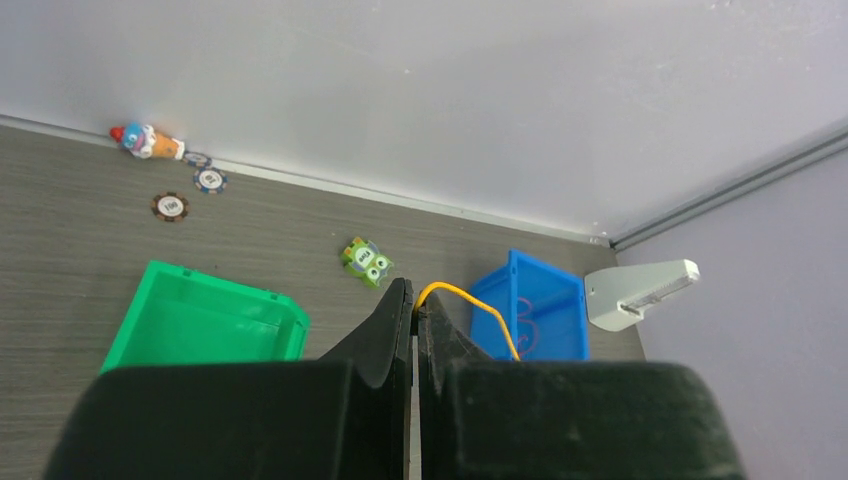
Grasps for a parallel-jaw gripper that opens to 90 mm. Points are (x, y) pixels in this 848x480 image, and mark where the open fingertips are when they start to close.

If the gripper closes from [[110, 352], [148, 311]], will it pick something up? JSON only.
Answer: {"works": false, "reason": "too_narrow"}

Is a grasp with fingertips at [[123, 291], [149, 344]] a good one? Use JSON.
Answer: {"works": false, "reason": "off_balance"}

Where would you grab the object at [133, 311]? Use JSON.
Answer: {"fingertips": [[214, 315], [223, 273]]}

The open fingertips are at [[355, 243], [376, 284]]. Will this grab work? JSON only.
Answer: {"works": false, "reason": "too_narrow"}

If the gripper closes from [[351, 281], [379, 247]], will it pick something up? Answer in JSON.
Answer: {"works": true}

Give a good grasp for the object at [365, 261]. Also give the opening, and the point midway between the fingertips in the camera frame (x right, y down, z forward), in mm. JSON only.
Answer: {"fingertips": [[342, 245], [390, 276]], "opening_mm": 85, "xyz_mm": [-84, 30, 636]}

